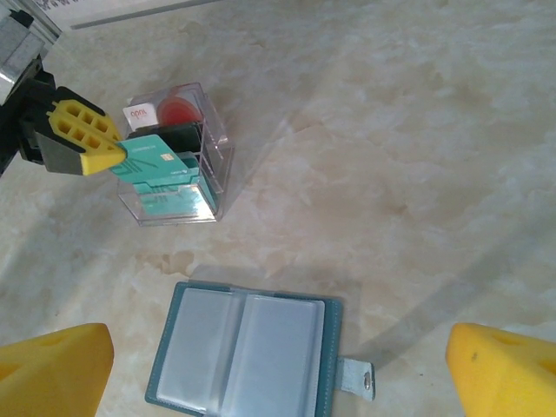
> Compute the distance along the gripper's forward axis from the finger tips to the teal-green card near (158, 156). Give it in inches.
9.1 inches
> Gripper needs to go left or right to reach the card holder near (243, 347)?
left
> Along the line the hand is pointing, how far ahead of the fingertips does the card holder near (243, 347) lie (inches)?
5.2 inches
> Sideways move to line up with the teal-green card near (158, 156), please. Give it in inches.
left by 4.2 inches
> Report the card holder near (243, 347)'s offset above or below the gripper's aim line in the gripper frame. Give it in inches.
down by 5.8 inches
